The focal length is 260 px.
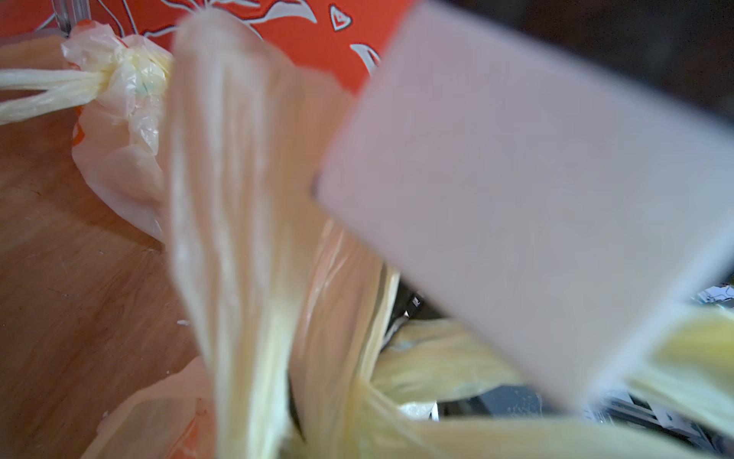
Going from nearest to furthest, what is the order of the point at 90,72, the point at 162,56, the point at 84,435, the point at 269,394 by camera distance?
the point at 269,394, the point at 84,435, the point at 90,72, the point at 162,56

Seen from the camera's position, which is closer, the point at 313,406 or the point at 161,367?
the point at 313,406

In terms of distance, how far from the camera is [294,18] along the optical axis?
487mm

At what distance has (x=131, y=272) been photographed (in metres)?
0.297

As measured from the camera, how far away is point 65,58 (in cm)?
24.2

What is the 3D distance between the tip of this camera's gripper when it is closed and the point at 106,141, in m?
0.354

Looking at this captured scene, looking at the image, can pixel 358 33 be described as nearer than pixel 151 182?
No

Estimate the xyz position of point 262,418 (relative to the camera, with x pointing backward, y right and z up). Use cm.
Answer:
(-6.1, -2.6, -4.3)

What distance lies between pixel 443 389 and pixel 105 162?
384mm

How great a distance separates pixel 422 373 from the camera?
0.301 ft

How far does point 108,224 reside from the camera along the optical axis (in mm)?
314

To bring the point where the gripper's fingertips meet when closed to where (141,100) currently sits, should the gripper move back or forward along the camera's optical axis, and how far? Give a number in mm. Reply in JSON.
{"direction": "forward", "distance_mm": 170}

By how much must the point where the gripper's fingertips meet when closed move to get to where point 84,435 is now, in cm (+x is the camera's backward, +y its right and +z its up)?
(-11.9, -23.9, -11.6)

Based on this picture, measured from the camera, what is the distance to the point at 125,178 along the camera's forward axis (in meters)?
0.283

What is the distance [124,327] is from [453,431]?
0.345 m

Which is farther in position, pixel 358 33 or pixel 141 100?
pixel 358 33

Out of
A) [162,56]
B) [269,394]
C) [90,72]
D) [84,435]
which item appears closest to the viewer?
[269,394]

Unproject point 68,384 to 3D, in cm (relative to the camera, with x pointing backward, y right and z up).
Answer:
(-22.6, -26.7, -13.4)

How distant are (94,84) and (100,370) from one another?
254 millimetres

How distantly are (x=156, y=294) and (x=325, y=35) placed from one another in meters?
0.493

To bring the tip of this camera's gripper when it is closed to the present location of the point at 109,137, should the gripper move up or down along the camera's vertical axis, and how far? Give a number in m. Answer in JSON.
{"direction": "up", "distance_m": 0.133}

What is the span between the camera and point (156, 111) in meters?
0.274

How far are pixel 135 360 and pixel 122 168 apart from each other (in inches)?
7.40

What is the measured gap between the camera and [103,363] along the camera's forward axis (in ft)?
0.798

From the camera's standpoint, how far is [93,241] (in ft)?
0.973

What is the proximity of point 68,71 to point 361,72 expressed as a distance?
1.417 feet

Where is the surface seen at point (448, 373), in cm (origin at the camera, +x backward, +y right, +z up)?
(-9.3, 2.8, -5.1)
